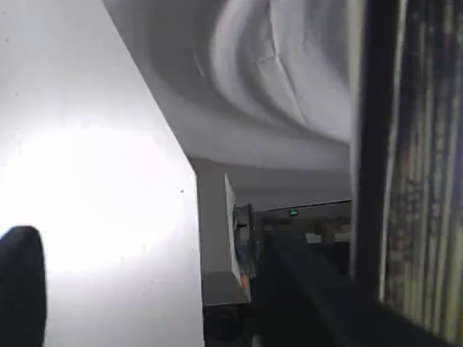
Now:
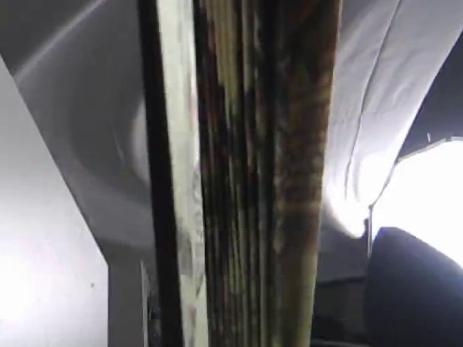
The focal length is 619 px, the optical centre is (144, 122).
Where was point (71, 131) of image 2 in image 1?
[149, 47]
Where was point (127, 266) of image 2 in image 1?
[211, 177]
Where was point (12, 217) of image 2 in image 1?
[104, 125]
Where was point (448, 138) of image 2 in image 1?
out of view
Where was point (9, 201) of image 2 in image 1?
[100, 109]
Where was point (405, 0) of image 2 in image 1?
out of view
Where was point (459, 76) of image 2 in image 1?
out of view
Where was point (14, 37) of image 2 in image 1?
out of view
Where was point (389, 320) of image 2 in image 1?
on the gripper
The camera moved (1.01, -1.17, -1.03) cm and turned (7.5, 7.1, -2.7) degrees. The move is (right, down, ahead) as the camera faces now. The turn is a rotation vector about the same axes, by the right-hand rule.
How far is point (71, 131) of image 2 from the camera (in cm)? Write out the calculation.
Match in image 1: (149, 47)
Lens distortion: small
Without the rotation = (149, 47) rotated by (-7.5, -7.1, 2.7) degrees = (74, 127)
Parallax in y = 127 - 131 = -4 px, too small to triangulate
Depth by eye ≈ 185.2 cm
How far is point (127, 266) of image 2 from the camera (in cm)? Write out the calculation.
Match in image 1: (211, 177)
Lens distortion: small
Without the rotation = (211, 177) rotated by (-7.5, -7.1, 2.7) degrees = (130, 261)
Parallax in y = 261 - 266 = -5 px, too small to triangulate
Depth by eye ≈ 247.5 cm
